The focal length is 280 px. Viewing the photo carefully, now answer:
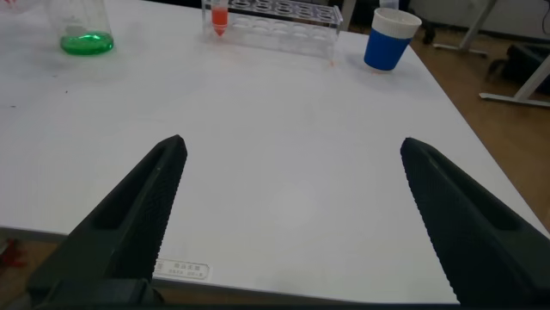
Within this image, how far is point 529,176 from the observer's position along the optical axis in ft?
4.826

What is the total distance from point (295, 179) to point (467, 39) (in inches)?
122.83

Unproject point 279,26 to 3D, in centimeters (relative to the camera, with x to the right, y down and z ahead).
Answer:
(1.5, -28.4, 60.1)

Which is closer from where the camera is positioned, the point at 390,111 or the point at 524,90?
the point at 390,111

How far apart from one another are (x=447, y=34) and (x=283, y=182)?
11.896 feet

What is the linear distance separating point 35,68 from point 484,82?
283.4cm

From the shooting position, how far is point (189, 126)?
33.3 cm

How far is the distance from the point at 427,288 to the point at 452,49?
3.185 m

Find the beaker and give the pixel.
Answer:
[84, 31]

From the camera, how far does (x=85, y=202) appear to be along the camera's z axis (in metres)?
0.242

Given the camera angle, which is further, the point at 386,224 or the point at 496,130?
the point at 496,130

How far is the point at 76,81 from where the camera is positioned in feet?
1.210

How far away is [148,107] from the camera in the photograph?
34.9cm

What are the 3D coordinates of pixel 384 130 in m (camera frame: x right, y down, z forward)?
(0.151, -0.037, 0.377)

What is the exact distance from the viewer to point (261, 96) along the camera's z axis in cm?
39.7

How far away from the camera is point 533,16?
3027mm

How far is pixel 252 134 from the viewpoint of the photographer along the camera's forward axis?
33.7cm

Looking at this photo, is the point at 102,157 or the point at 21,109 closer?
the point at 102,157
